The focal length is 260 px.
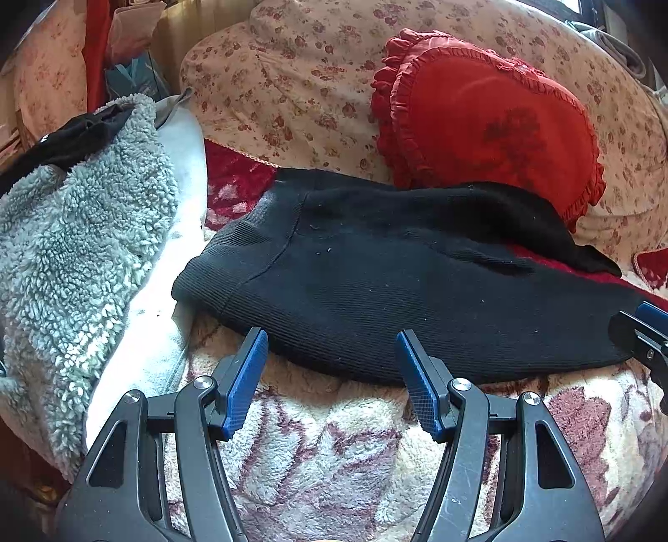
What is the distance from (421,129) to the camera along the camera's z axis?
289 millimetres

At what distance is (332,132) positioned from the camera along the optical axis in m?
0.41

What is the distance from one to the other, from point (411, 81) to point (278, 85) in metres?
0.28

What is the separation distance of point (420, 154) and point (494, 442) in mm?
334

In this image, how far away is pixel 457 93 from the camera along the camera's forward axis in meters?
0.25

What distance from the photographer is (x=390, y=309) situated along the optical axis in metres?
0.16

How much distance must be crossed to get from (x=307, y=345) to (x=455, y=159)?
0.998ft

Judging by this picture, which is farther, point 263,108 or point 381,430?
point 263,108

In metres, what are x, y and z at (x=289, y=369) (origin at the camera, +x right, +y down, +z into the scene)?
(-0.026, 0.060, 0.151)

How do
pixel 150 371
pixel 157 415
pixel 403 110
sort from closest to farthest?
pixel 157 415
pixel 150 371
pixel 403 110

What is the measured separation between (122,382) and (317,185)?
272 millimetres

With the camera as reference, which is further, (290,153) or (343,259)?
(290,153)

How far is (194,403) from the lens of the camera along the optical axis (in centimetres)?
6.5

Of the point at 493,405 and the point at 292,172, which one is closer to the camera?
the point at 493,405

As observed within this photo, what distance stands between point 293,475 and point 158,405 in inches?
3.18

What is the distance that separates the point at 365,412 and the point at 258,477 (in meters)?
0.07

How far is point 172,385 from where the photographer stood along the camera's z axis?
134 mm

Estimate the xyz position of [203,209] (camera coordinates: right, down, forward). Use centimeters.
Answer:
(-14.1, -7.1, 25.6)

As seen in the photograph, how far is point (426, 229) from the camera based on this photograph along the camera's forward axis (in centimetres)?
22.6

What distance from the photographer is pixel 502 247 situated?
0.22 m

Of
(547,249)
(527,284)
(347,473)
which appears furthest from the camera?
(547,249)

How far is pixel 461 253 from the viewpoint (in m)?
0.20

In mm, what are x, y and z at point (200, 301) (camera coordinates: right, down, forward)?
(-86, 19, 154)
